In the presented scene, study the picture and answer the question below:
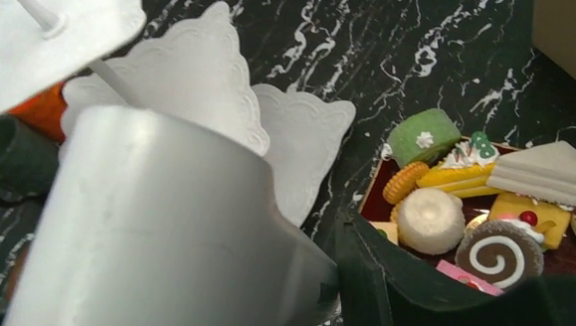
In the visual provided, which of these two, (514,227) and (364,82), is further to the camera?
(364,82)

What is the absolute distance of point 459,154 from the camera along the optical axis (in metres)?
0.367

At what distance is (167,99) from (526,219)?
32.3 cm

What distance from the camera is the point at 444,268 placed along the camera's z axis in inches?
13.36

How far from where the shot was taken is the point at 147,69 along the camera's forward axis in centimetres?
43.2

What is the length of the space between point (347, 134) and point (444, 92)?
111 mm

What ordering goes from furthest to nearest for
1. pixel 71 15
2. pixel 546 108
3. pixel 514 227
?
1. pixel 546 108
2. pixel 514 227
3. pixel 71 15

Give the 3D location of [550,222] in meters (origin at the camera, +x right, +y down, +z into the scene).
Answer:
(0.203, 0.046, 0.329)

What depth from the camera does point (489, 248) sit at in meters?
0.328

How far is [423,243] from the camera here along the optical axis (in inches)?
14.10

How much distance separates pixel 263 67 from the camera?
0.573 m

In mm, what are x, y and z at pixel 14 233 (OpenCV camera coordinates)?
(-378, 97, 593)

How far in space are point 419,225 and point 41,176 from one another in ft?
1.648

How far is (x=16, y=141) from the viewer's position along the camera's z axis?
0.547 m

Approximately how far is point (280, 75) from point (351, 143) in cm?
14.9

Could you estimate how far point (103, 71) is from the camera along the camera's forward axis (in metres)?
0.328

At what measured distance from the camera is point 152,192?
5.7 centimetres

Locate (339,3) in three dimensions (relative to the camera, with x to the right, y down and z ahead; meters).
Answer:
(0.070, -0.215, 0.580)

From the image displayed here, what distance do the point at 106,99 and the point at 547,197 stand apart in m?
0.402

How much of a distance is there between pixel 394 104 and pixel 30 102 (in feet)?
1.535

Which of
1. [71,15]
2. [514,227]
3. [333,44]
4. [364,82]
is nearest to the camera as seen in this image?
[71,15]

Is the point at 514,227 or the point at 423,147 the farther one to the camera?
the point at 423,147
